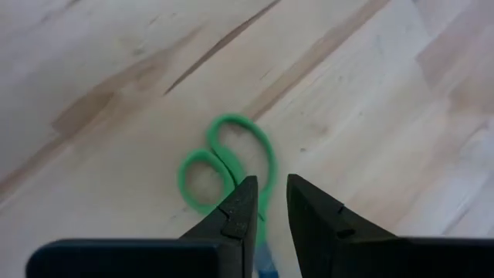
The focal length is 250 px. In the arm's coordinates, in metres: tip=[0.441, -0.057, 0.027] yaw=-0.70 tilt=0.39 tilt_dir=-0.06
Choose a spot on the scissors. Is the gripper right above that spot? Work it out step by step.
Scissors: pixel (220, 157)
Where the gripper would land: (245, 166)
Error right in the image ≈ -0.014 m
Error up in the image ≈ 0.006 m
Image right, in the arm's axes = (cos(yaw), sin(yaw)) = (cos(-0.70), sin(-0.70)) = (0.765, -0.644)
Image up, in the arm's axes = (-sin(yaw), cos(yaw)) = (0.644, 0.765)
Move = error right × image right + error up × image up = -0.014 × (0.765, -0.644) + 0.006 × (0.644, 0.765) = (-0.007, 0.014) m
New position = tip + move = (0.441, -0.057) + (-0.007, 0.014) = (0.434, -0.043) m
Length of the move = √((-0.007)² + 0.014²) = 0.016 m
Lined up (within 0.02 m)? 0.016 < 0.02, so yes
